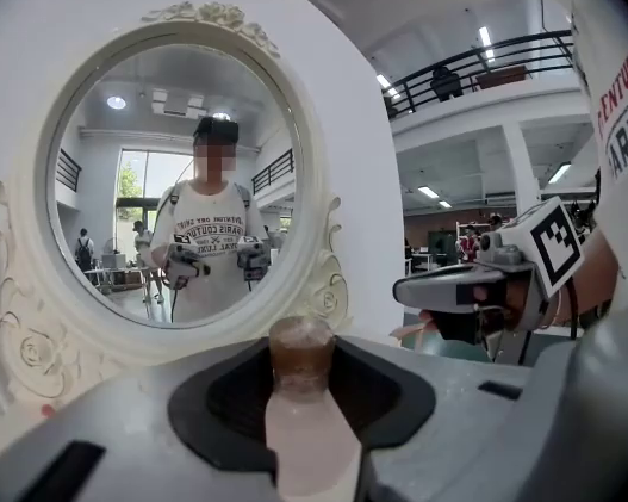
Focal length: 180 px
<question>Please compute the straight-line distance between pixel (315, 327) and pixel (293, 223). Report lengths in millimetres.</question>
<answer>291 millimetres.</answer>
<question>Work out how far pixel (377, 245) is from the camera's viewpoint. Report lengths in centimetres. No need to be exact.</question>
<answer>58 centimetres.</answer>
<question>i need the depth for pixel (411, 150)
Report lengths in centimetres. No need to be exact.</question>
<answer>236 centimetres.</answer>
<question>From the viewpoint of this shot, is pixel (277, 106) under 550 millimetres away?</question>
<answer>Yep.</answer>
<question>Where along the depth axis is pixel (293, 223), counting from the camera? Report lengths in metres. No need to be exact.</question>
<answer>0.36 metres.</answer>
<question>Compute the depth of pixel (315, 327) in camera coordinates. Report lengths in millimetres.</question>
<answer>93 millimetres.</answer>
